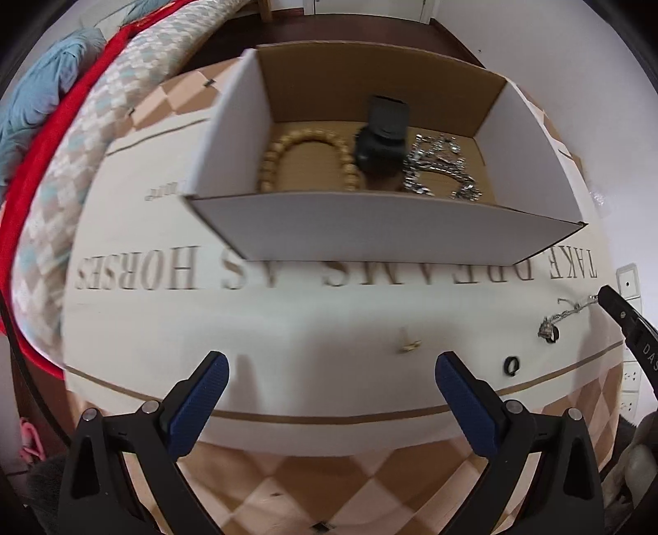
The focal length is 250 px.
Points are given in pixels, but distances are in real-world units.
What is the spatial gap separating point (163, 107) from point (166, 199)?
0.488ft

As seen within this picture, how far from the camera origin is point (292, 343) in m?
0.132

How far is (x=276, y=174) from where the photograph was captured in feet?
0.506

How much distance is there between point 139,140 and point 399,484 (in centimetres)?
36.4

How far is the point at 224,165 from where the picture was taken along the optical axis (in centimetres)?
9.6

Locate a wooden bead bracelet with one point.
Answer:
(306, 163)

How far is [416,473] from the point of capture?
11.2 cm

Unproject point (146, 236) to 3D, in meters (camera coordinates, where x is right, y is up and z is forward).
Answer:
(-0.135, 0.031, 0.148)

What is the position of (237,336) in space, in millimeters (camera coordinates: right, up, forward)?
(-52, -32, 132)

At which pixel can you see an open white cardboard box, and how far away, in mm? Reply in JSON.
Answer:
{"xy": [383, 235], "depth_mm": 105}

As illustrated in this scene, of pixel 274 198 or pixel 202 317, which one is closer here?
pixel 274 198

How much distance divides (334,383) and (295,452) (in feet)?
0.158

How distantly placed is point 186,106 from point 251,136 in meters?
0.147

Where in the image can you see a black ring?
(512,365)

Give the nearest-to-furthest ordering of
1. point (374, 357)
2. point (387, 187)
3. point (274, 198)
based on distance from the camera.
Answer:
point (274, 198) < point (374, 357) < point (387, 187)

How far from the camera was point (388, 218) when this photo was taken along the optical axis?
8.9cm

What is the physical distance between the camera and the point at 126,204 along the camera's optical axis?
15.5 cm

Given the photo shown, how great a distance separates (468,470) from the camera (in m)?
0.110

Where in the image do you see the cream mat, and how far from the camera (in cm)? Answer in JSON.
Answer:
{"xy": [288, 313], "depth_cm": 13.6}

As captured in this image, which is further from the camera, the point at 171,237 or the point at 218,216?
the point at 171,237

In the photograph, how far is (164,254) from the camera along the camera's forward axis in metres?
0.144
